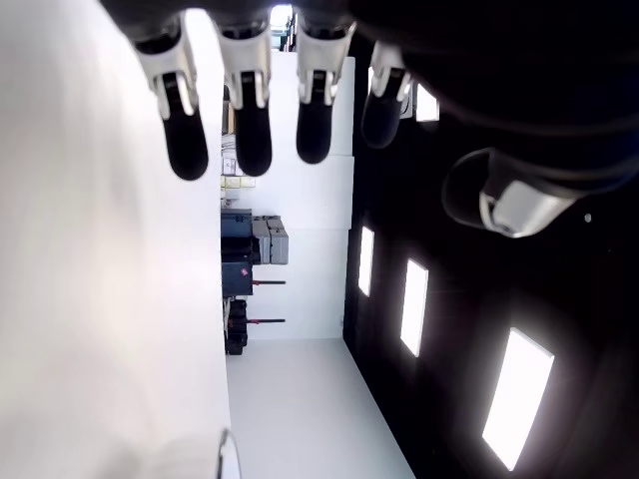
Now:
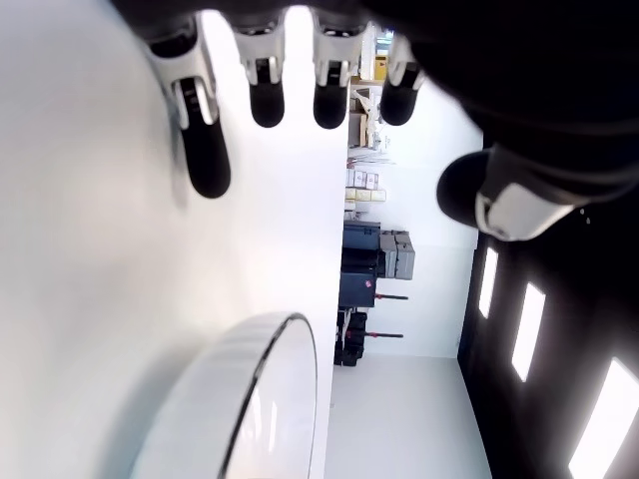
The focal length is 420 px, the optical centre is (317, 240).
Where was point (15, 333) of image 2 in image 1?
out of view
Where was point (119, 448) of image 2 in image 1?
out of view
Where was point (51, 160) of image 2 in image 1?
out of view
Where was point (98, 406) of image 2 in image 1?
out of view
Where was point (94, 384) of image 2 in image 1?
out of view
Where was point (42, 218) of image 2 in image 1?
out of view
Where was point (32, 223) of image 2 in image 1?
out of view
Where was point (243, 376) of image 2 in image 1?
out of view
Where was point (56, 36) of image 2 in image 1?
out of view
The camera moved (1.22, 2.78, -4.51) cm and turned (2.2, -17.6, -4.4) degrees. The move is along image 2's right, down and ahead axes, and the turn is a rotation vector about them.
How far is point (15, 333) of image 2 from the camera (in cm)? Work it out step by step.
In image 1: out of view, so can't triangulate
Estimated depth ≈ 6.0 cm
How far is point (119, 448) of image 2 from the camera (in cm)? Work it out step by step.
In image 1: out of view, so can't triangulate
Estimated depth ≈ 9.4 cm
